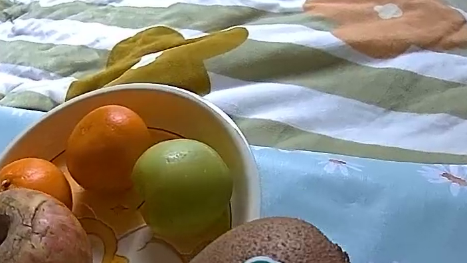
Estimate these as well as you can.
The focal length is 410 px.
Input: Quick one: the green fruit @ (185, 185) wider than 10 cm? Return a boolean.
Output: false
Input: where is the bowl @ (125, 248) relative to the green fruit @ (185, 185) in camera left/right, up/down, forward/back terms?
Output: left 4.3 cm, down 3.8 cm and forward 3.3 cm
